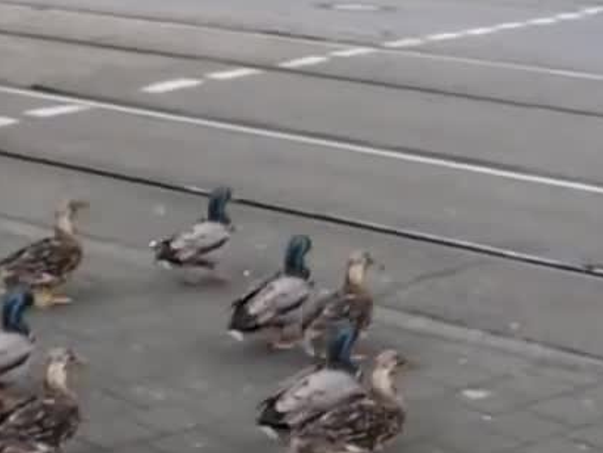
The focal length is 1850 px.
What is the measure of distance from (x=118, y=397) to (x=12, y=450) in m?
1.23

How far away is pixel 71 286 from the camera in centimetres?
892

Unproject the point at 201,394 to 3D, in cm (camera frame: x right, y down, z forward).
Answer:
(-40, 67, 732)

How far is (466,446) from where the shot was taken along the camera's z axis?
685cm

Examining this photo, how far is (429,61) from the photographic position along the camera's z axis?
17271mm

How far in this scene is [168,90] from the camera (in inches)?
601

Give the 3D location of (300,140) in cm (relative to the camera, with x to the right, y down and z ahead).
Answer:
(-1, -61, 1327)

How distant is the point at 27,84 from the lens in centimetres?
1541

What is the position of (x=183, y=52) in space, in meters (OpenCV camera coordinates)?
(-1.11, -1.63, 17.47)

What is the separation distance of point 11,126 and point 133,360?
6.13m

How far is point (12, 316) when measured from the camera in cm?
670

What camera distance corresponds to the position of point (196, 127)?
13.7 meters

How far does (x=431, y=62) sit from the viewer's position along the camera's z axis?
17.2 metres

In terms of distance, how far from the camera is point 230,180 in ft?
39.0
